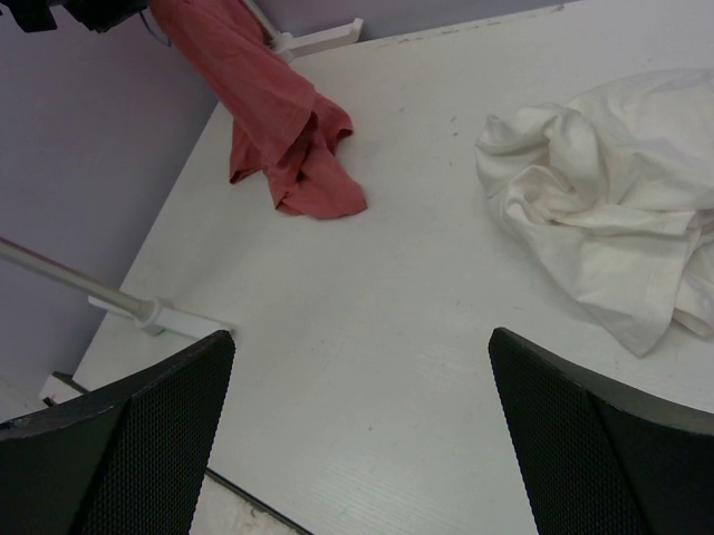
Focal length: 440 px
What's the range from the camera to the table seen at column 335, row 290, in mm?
555 millimeters
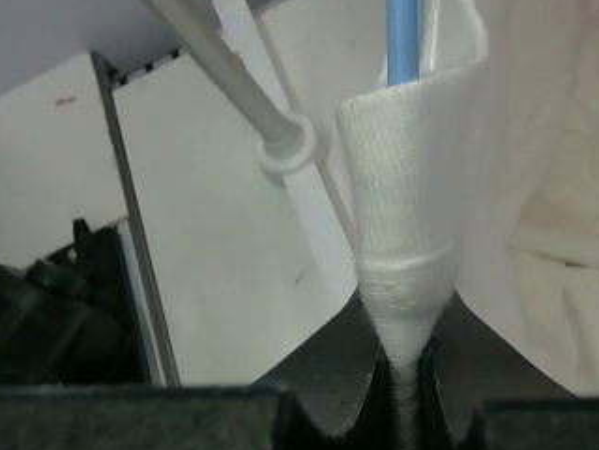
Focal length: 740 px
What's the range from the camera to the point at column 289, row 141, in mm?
594 millimeters
